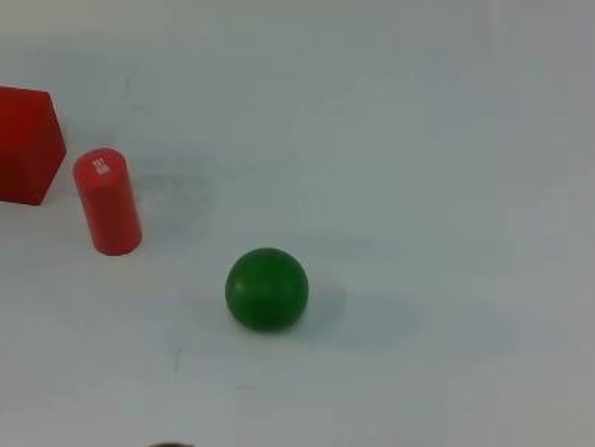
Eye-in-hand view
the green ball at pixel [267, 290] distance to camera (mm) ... 452
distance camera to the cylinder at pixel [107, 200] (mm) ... 476
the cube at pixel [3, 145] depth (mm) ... 500
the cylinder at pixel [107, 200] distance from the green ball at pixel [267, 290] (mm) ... 101
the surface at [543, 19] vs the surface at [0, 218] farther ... surface at [543, 19]
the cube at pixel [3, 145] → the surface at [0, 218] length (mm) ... 52
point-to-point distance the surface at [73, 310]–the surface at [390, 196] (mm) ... 198
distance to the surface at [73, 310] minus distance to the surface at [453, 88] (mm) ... -132
